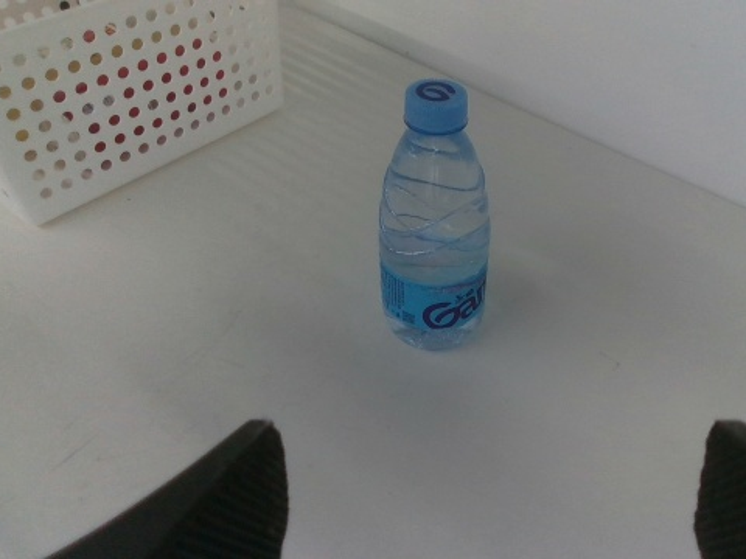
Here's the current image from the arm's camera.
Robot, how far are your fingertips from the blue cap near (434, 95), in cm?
25.5 centimeters.
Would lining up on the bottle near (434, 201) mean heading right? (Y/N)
N.
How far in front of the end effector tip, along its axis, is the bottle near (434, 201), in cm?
25.6 centimeters.
